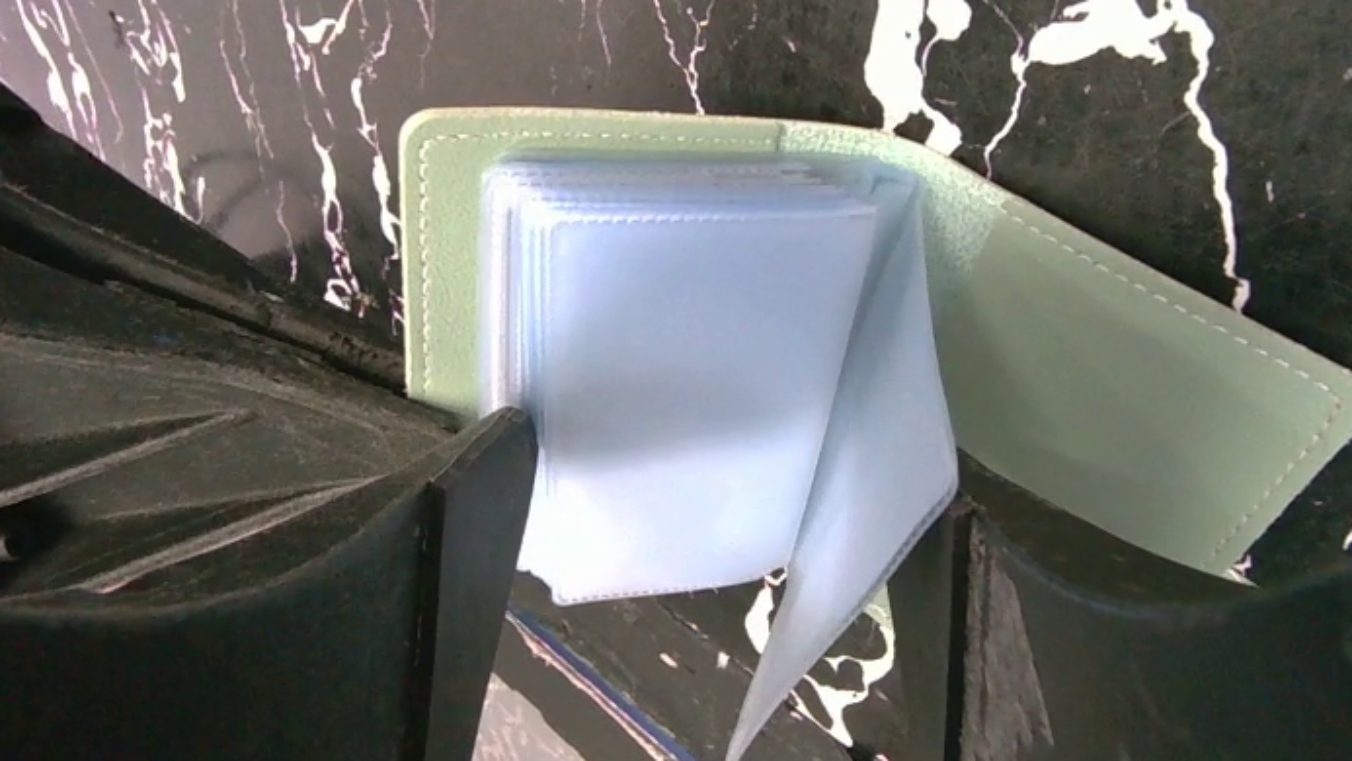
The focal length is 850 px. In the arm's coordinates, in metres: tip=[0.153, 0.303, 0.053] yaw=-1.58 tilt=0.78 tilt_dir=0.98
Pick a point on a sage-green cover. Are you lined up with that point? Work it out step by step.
Sage-green cover: pixel (1134, 402)
Spot straight below the gripper: (715, 413)
Error right in the picture ≈ 0.061 m
Error up in the picture ≈ 0.010 m
Picture right, in the arm's axes = (cos(yaw), sin(yaw)) = (cos(-1.58), sin(-1.58)) = (-0.009, -1.000)
Picture up, in the arm's axes = (-sin(yaw), cos(yaw)) = (1.000, -0.009)
Move = error right · picture right + error up · picture up = 0.061 · (-0.009, -1.000) + 0.010 · (1.000, -0.009) = (0.009, -0.061) m
Target = tip + move = (0.153, 0.303) + (0.009, -0.061) = (0.162, 0.242) m
Length of the move = √(0.009² + (-0.061)²) = 0.062 m
Lined up (within 0.02 m)? 0.062 ≥ 0.02, so no
